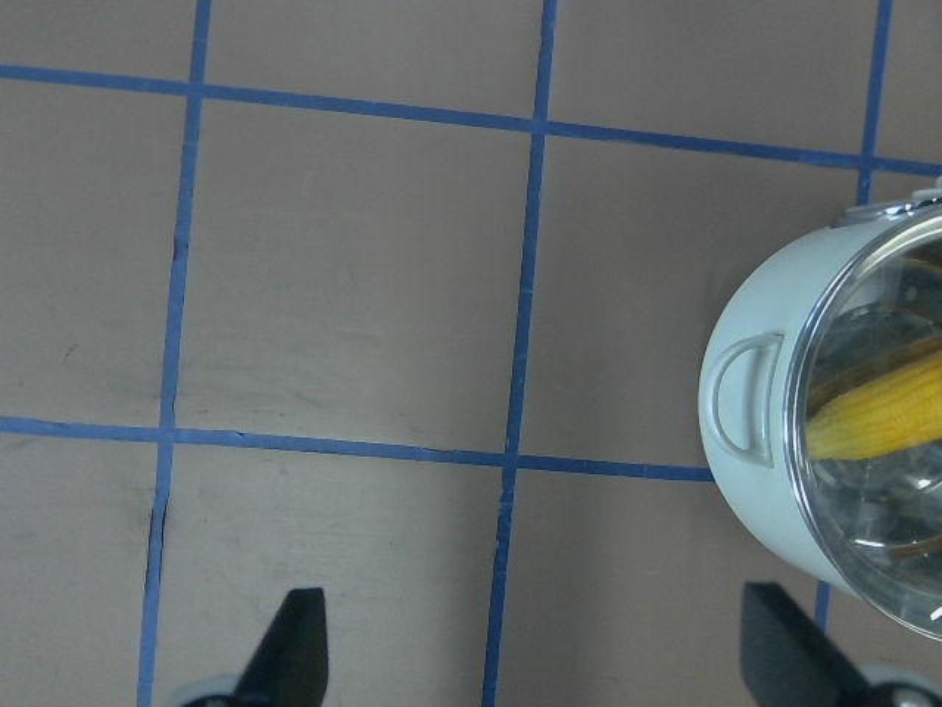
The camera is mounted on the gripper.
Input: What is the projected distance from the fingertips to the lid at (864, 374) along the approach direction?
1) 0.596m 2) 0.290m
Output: 2) 0.290m
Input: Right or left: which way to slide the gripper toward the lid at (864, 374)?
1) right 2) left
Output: 1) right
